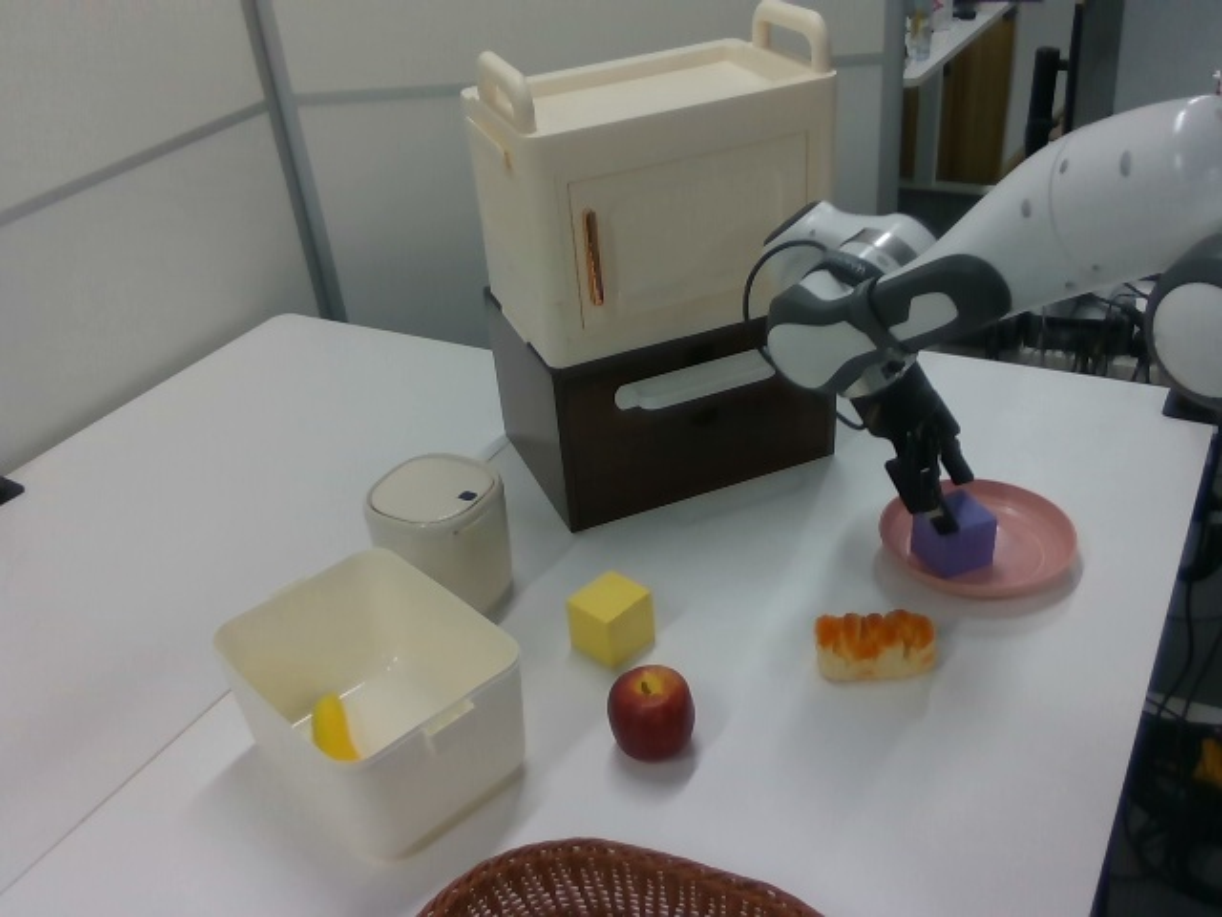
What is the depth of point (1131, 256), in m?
0.747
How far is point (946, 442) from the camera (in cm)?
119.2
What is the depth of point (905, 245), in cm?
99.5
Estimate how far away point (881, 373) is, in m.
1.101
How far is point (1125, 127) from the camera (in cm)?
73.3
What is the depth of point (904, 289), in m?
0.868
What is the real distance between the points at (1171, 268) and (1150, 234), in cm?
6.3
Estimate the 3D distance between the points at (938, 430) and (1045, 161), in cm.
41.4
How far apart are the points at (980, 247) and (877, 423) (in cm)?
33.7
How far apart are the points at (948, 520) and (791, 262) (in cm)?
30.2
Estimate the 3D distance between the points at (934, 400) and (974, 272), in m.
0.328
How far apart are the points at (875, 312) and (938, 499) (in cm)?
30.1
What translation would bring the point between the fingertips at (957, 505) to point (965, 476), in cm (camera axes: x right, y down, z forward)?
1.7, -2.9, 2.9
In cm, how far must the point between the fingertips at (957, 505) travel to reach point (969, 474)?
4.5
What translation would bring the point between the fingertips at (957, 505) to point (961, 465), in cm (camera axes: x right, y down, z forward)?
1.1, -4.1, 2.3
